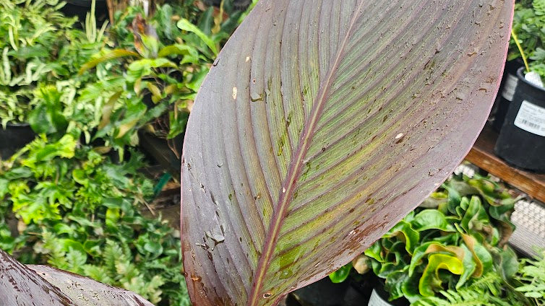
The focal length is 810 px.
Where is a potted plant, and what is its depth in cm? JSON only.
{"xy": [10, 63], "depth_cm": 233.3}
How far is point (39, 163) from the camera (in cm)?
195.1
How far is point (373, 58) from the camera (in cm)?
78.3
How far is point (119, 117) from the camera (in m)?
1.939
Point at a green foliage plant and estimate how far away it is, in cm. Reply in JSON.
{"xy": [441, 240], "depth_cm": 133.4}
